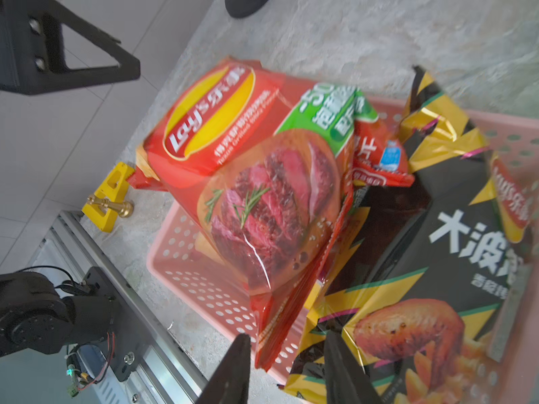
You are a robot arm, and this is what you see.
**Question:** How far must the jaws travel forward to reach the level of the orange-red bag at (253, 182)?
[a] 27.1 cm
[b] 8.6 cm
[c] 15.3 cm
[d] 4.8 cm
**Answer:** [d]

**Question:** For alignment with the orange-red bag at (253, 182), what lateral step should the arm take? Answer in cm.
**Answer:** left by 1.9 cm

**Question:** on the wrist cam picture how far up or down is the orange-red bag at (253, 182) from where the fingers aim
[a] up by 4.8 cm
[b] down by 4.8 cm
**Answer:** [a]

